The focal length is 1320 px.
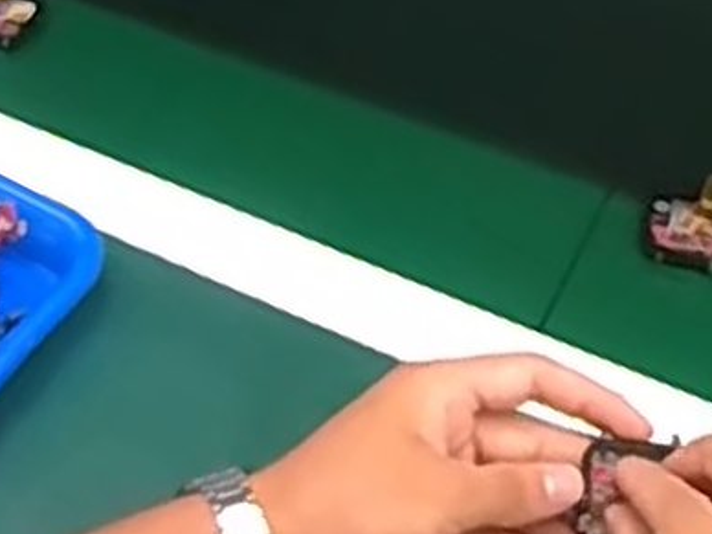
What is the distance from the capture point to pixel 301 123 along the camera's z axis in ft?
2.200

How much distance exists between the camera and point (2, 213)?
1.851 feet

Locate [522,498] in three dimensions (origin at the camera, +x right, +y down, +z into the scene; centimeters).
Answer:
(5.5, 7.8, 46.2)

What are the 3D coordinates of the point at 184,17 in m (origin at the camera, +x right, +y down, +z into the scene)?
(-0.211, -0.306, 1.600)

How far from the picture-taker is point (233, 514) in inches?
17.21

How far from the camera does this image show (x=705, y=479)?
0.437 m

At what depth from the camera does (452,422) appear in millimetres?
467

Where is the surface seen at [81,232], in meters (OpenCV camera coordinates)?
(-0.117, -0.015, 0.552)

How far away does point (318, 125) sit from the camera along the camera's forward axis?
2.197 feet

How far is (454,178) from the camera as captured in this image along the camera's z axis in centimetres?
63.9

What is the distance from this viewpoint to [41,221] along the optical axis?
21.93 inches

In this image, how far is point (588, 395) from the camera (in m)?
0.469
